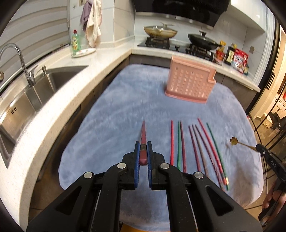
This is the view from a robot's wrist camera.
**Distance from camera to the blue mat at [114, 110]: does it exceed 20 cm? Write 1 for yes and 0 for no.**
1

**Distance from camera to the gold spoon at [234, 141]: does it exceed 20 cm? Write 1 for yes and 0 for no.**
1

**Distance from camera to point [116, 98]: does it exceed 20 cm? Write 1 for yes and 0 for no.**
1

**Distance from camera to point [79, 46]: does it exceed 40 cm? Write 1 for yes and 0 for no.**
1

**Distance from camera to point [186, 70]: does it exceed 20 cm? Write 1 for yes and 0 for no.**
1

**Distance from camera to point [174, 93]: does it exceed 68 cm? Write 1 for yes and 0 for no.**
0

